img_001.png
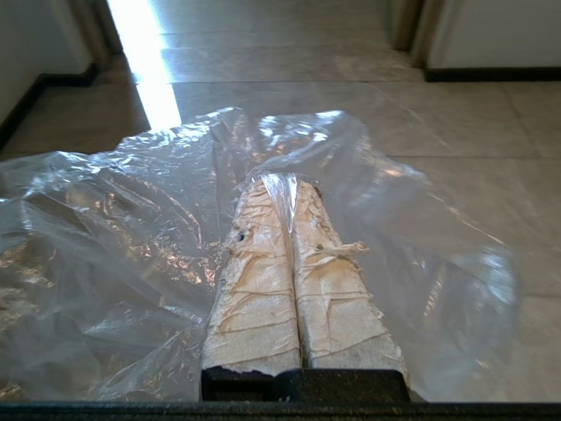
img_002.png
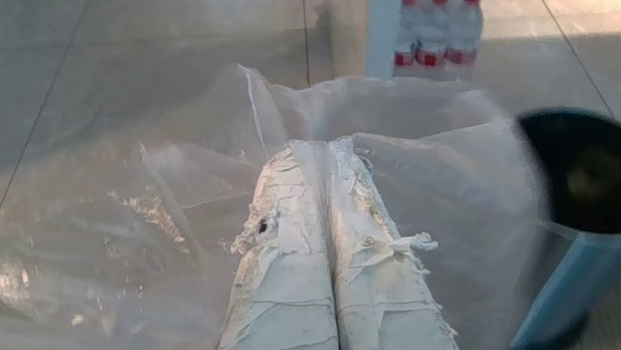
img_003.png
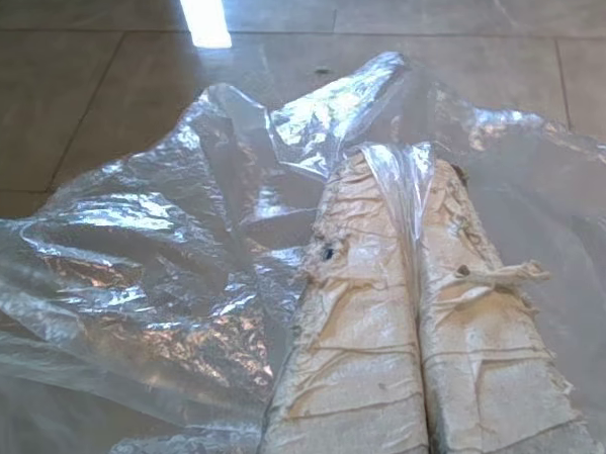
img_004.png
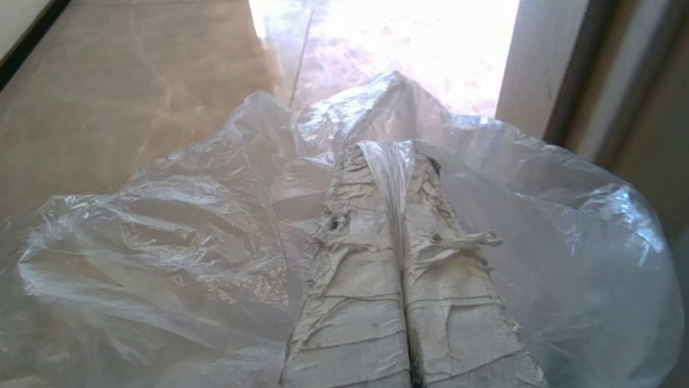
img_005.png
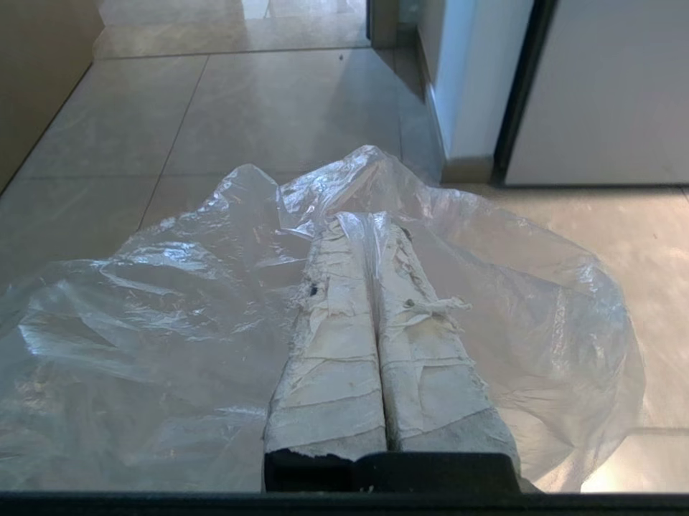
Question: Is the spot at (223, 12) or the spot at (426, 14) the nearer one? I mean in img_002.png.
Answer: the spot at (426, 14)

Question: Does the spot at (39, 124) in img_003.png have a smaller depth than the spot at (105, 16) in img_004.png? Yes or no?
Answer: yes

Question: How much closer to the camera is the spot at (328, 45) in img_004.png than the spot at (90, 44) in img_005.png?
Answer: 26.4cm

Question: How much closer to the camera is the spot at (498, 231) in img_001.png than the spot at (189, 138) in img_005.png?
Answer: 32.5cm

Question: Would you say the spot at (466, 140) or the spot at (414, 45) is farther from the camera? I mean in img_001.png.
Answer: the spot at (414, 45)

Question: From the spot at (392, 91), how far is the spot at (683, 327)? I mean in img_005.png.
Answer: around 92.6cm

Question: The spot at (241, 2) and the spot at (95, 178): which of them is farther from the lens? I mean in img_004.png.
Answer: the spot at (241, 2)

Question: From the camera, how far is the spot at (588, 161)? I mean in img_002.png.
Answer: around 69.0cm

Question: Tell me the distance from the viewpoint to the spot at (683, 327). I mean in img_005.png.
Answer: around 84.8cm

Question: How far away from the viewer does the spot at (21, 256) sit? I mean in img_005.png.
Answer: around 100.3cm

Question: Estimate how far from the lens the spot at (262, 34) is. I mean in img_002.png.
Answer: around 129.8cm

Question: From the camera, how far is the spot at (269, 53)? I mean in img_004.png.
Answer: around 128.1cm

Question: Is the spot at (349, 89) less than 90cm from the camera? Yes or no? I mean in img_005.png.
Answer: no

